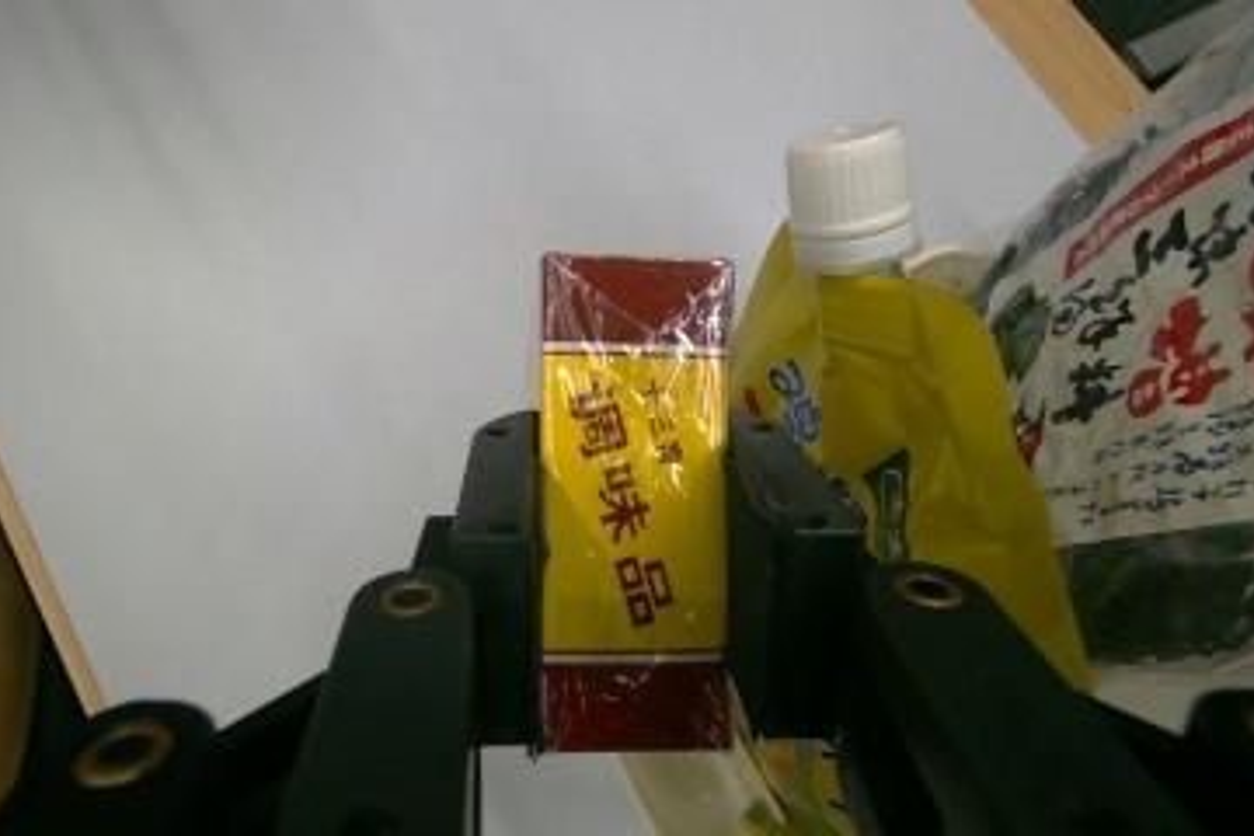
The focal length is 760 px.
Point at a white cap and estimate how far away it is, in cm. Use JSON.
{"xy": [851, 221], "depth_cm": 12.3}
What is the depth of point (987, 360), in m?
0.105
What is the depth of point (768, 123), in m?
0.368
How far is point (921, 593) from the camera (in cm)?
7.2
